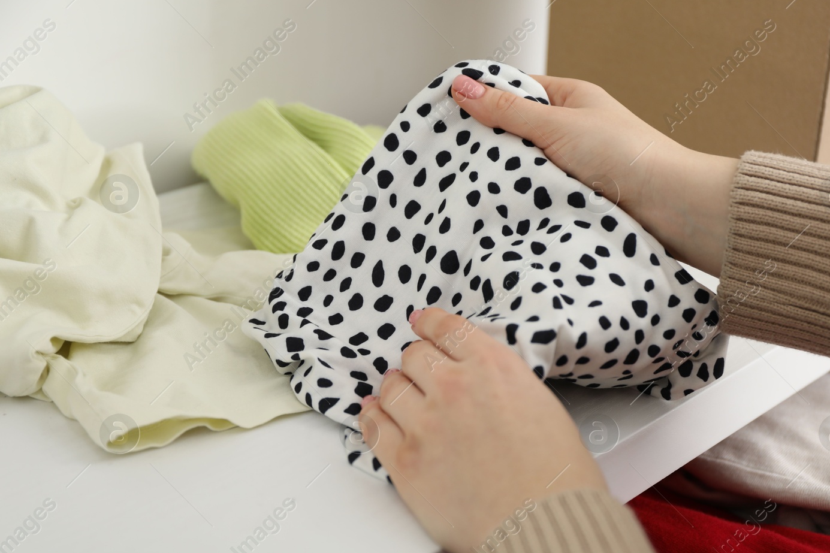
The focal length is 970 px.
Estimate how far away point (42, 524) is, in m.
0.462
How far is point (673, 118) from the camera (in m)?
0.983
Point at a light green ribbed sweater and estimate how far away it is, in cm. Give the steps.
Position in the image: (283, 168)
Edge pixels: (210, 181), (383, 132)
Apparent size = √((383 - 210)² + (181 - 132)²) = 180 px
Real size ≈ 14.3 cm
Distance = focal length × real size / apparent size = 970 × 14.3 / 180 = 77.1 cm
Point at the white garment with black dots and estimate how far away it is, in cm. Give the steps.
Position in the image: (480, 267)
Edge pixels: (296, 255), (714, 298)
Apparent size = √((714 - 296)² + (298 - 255)²) = 420 px
Real size ≈ 22.8 cm
Distance = focal length × real size / apparent size = 970 × 22.8 / 420 = 52.7 cm
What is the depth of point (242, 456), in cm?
49.9
